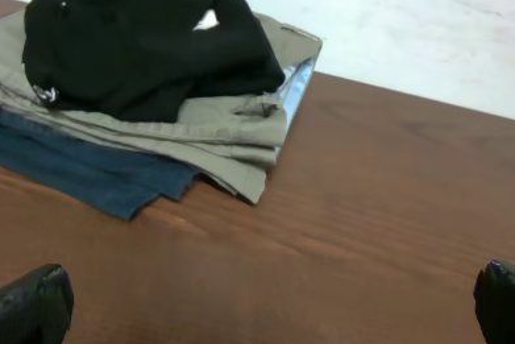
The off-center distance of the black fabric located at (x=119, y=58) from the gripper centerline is 5 inches left.
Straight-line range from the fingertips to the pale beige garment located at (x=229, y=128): 10 inches.
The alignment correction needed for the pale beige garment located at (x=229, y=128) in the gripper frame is 1 inch left and 3 inches down.
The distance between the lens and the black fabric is 13 inches.
